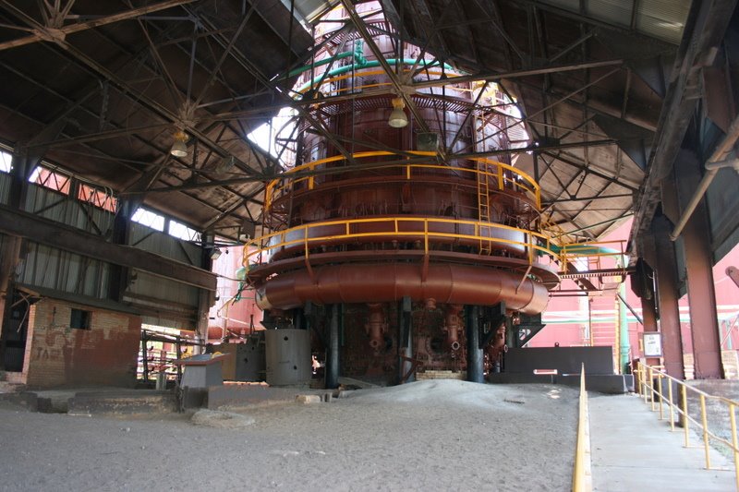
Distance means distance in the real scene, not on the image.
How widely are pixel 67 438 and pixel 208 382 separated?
4265 mm

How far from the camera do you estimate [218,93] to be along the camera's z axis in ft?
65.2

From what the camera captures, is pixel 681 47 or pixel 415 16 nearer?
pixel 681 47

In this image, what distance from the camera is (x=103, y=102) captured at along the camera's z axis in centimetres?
1560

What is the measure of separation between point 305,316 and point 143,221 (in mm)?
9369

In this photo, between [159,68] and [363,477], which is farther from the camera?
[159,68]

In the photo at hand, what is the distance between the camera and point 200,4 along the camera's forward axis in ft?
52.9

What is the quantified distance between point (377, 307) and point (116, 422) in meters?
7.83

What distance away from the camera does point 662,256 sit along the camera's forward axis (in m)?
14.4

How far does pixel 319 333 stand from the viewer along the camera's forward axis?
15922mm

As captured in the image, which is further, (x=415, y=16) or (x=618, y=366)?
(x=618, y=366)

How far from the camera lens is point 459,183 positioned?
15719 millimetres

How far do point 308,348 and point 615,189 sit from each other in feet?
43.3

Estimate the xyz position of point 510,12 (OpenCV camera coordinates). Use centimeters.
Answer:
(316, -524, 1268)

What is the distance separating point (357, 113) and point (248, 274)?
5.99 metres

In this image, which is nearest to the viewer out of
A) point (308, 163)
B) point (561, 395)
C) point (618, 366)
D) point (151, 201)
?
point (561, 395)

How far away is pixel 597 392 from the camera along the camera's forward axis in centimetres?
1530

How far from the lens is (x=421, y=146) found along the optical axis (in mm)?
13938

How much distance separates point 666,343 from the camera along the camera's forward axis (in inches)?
536

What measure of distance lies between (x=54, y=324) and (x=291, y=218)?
7610mm

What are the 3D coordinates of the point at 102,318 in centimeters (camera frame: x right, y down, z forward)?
(-873, 235, 1847)

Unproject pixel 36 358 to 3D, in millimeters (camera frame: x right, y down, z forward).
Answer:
(-9321, 3154, 15836)

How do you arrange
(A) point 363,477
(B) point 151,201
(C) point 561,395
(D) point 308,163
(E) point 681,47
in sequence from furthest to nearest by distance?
1. (B) point 151,201
2. (D) point 308,163
3. (C) point 561,395
4. (E) point 681,47
5. (A) point 363,477
